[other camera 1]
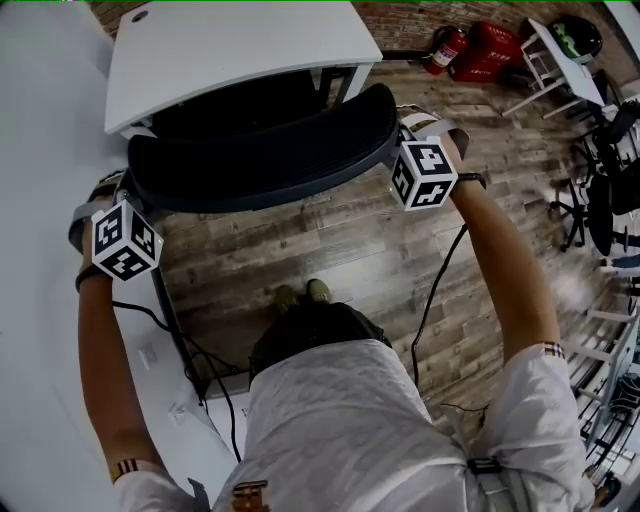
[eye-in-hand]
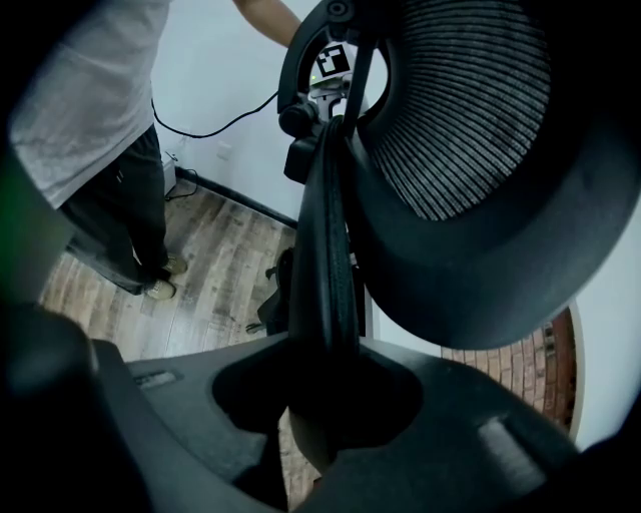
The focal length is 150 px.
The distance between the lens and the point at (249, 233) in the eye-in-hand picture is 44.3 inches.
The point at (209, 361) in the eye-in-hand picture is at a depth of 2.1 inches.
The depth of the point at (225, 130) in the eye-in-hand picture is 25.7 inches.
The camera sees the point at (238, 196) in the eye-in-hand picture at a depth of 43.5 inches.
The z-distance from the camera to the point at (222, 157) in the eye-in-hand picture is 31.8 inches.
